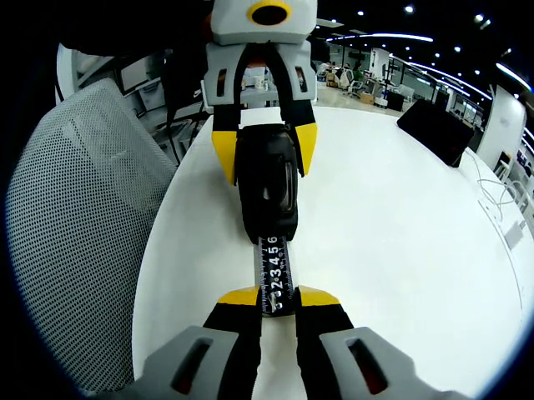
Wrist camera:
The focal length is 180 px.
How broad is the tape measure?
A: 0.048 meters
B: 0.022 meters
B

